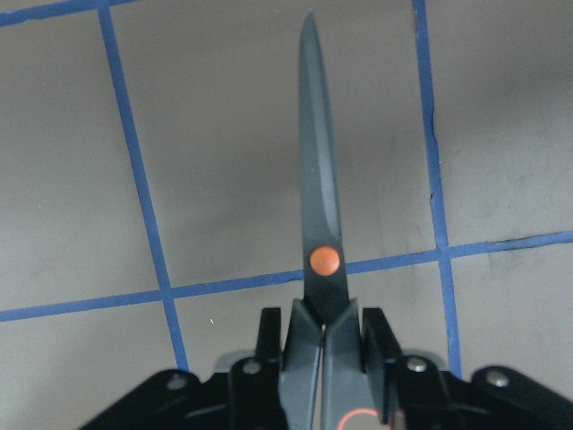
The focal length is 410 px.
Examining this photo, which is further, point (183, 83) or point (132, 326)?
point (132, 326)

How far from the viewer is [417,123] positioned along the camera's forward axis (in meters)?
0.333

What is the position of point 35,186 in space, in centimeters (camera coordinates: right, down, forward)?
(-21.8, -2.3, 35.3)

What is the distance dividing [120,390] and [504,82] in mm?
426

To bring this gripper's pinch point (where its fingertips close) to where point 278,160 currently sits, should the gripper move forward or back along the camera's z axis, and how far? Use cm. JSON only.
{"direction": "forward", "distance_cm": 18.1}

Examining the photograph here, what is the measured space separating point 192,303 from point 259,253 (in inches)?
2.98

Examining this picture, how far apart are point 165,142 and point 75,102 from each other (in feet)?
0.262

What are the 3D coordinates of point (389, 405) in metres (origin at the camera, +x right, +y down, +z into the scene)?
(0.029, 0.056, 0.121)

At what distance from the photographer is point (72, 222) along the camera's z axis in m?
0.358

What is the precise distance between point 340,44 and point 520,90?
0.147m

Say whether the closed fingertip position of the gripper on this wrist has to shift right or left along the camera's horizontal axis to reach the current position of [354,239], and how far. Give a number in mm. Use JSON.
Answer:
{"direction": "right", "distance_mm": 43}

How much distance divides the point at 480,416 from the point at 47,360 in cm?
39.8

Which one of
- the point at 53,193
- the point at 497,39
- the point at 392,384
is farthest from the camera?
the point at 53,193

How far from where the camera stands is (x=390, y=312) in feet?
1.184

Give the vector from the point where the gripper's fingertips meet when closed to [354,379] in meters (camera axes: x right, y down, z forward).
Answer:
(0.010, -0.002, -0.019)

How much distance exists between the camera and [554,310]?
0.355 m

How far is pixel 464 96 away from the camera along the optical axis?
1.079ft

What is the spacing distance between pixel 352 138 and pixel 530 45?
154mm

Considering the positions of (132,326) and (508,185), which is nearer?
(508,185)

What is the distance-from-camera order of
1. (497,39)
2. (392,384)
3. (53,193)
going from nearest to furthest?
(392,384) → (497,39) → (53,193)

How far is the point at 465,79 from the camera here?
1.072 feet

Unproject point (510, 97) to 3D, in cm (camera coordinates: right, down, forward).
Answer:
(17.5, -9.3, 32.8)

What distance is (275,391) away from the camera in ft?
0.338

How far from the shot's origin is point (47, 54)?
334mm

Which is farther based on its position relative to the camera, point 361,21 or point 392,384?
point 361,21

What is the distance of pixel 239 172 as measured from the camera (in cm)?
34.5

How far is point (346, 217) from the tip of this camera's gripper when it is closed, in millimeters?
198
